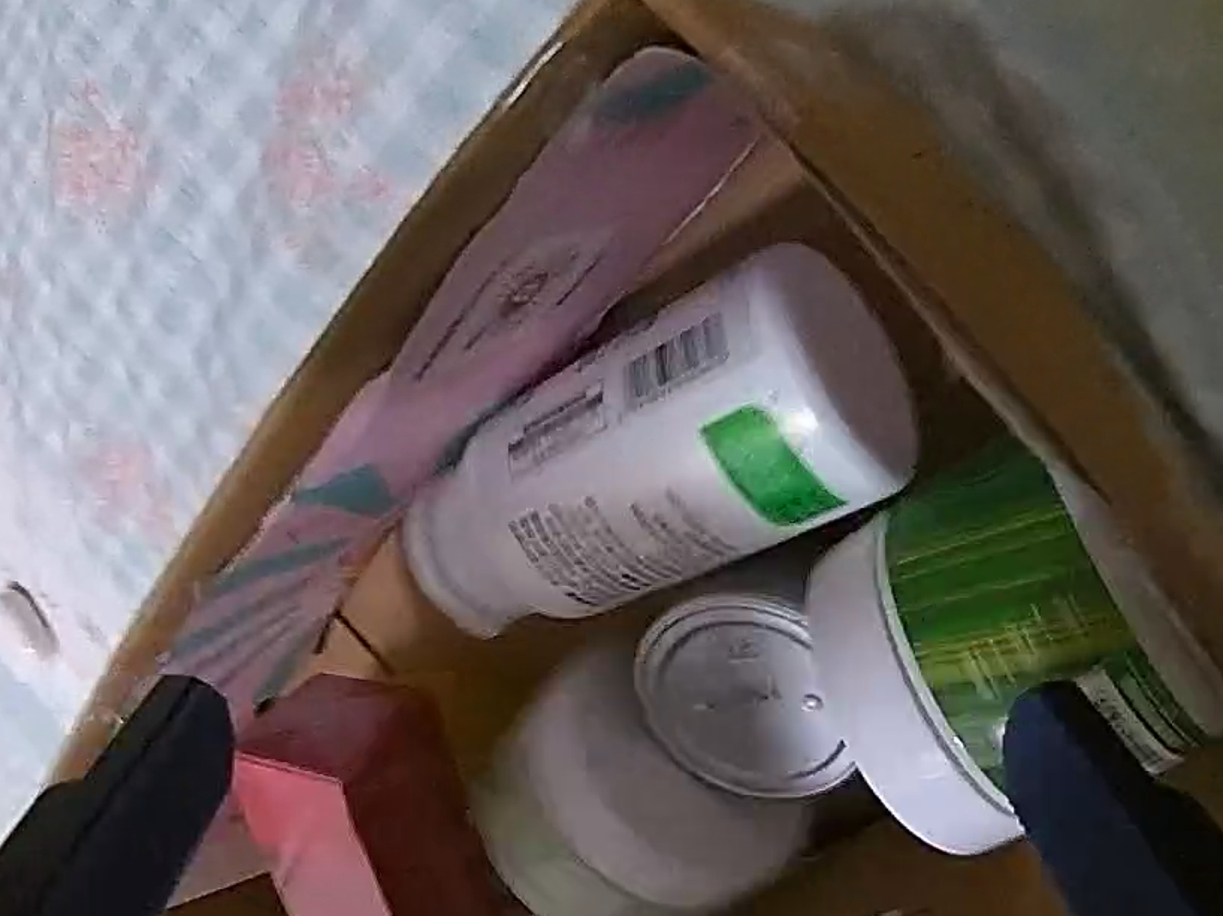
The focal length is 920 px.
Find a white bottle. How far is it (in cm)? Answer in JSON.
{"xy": [755, 416], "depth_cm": 14.9}
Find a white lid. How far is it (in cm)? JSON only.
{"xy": [730, 692], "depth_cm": 18.1}
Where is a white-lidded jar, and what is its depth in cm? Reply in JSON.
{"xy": [597, 828], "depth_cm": 18.2}
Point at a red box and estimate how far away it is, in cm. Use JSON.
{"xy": [349, 788], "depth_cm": 18.9}
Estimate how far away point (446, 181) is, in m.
0.110
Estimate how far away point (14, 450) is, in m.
0.362
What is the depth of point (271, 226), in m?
0.250
